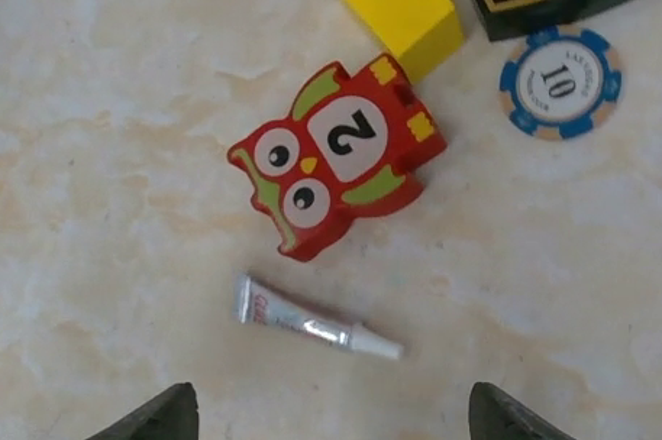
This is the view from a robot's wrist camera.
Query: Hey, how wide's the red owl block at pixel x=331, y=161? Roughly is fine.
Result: The width across the red owl block at pixel x=331, y=161 works out to 69 mm.
